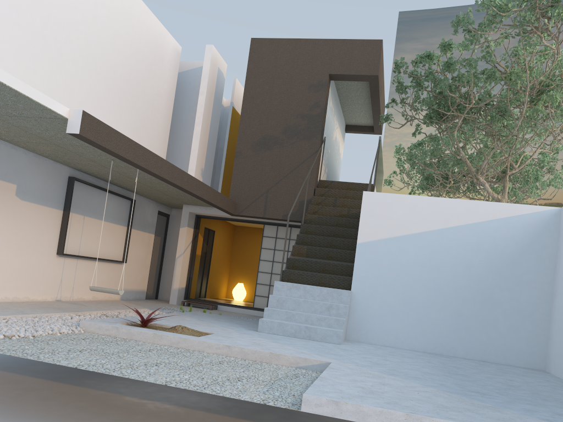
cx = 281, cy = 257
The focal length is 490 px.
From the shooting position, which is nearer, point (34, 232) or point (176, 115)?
point (34, 232)

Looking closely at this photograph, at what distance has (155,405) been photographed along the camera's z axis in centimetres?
518

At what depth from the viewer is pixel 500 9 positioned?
20.6 feet

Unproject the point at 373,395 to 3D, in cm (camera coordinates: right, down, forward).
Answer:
(67, 101, 352)

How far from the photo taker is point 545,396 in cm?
446

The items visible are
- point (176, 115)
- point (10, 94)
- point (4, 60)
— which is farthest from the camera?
point (176, 115)

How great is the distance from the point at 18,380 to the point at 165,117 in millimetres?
6946

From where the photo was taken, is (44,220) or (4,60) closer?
(4,60)

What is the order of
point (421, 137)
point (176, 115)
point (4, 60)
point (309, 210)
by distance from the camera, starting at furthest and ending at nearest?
point (421, 137) → point (176, 115) → point (309, 210) → point (4, 60)

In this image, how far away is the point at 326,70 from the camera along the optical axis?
386 inches

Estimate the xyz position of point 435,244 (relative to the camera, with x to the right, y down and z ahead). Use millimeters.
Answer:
(2231, -183, 7023)

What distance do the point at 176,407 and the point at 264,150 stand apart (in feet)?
20.1

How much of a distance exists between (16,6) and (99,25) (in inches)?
73.3

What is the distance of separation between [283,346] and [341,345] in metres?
1.16

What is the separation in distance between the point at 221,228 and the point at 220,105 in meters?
3.05

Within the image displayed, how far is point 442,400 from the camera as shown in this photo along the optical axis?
3647mm

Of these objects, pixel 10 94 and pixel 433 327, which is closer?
pixel 10 94

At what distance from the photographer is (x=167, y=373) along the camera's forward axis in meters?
3.85

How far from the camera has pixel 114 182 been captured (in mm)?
8852

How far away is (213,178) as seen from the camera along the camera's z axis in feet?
45.4

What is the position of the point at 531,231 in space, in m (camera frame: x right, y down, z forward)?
(3.48, -0.36, 6.75)

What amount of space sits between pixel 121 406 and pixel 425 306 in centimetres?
429

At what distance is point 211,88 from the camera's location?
10.9m
